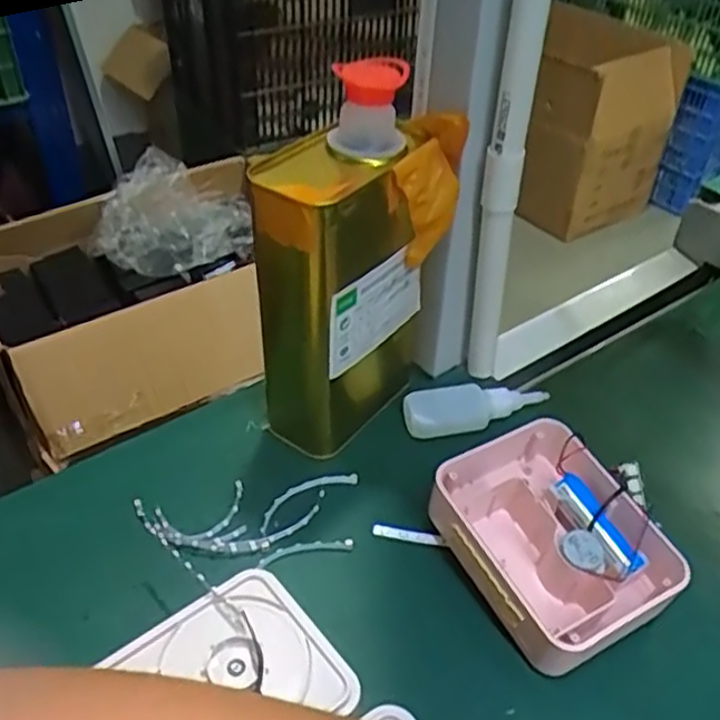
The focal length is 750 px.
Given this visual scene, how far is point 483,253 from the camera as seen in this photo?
0.504m

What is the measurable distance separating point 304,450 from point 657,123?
1.764 meters

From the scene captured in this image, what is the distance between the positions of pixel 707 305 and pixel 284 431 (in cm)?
47.4

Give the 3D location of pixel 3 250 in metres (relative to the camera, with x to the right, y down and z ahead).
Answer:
(-0.746, -0.230, 1.570)

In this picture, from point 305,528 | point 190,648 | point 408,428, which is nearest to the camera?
point 190,648

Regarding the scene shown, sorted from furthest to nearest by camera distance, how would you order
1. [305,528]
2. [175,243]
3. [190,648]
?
[175,243], [305,528], [190,648]

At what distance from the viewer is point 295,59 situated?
4.917ft

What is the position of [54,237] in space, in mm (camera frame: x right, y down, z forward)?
(-596, -238, 1460)

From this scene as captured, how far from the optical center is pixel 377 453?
20.57 inches

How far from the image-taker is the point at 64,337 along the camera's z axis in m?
1.161

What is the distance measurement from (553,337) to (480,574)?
1.285 ft

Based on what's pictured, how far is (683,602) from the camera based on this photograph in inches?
16.97

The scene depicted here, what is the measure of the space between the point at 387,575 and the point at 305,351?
0.150 m

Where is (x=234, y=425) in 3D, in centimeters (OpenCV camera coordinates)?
(-9.0, 4.7, 53.6)

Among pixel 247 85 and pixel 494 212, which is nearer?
pixel 494 212

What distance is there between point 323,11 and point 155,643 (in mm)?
1391

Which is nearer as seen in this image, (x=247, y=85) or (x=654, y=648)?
(x=654, y=648)

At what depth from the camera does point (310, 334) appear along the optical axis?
472 mm

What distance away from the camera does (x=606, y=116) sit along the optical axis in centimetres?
182.8

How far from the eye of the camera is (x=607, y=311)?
791 mm

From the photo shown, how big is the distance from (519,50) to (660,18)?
1.849 metres

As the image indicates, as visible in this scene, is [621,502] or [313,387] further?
[313,387]

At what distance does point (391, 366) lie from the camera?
562mm
